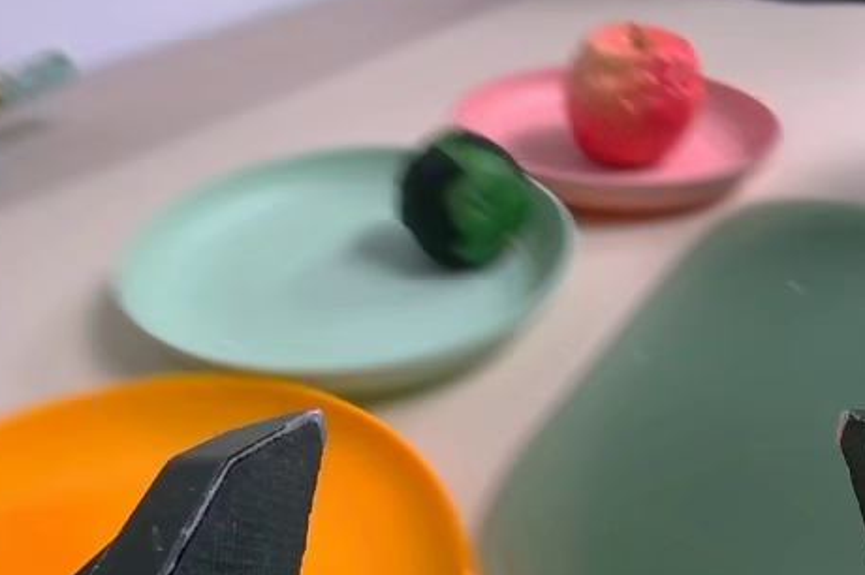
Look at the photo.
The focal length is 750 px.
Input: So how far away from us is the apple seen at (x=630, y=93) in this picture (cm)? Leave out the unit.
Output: 38.2
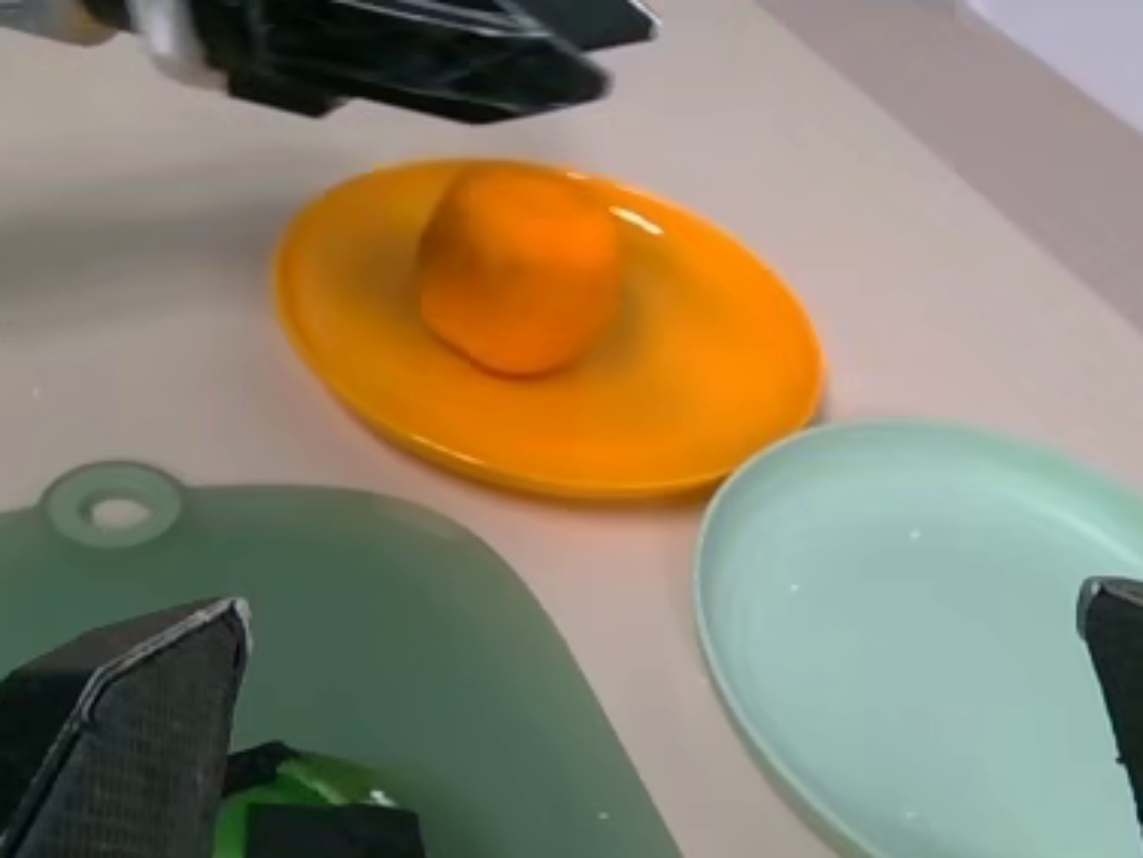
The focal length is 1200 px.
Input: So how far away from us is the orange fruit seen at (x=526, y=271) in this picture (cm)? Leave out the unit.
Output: 38.9
